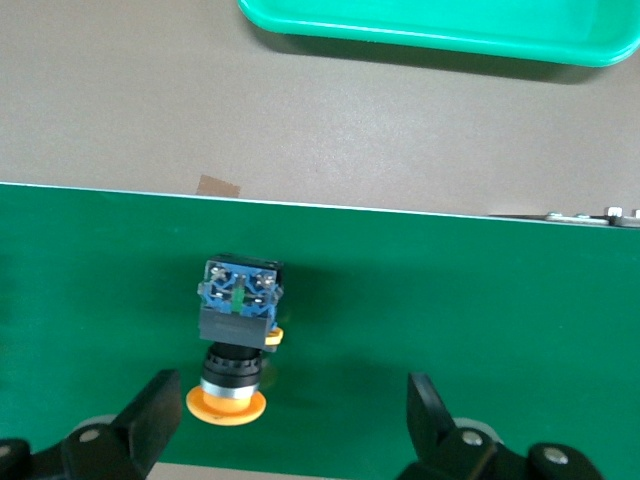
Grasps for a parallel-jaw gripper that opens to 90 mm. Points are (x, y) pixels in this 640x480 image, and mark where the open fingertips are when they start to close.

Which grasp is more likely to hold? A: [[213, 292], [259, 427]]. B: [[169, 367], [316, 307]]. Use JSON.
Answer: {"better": "B", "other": "finger_hits_object"}

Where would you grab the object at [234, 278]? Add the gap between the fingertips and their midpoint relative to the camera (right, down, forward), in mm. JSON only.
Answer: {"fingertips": [[191, 320], [303, 335]], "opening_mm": 56, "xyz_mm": [-38, 43, 193]}

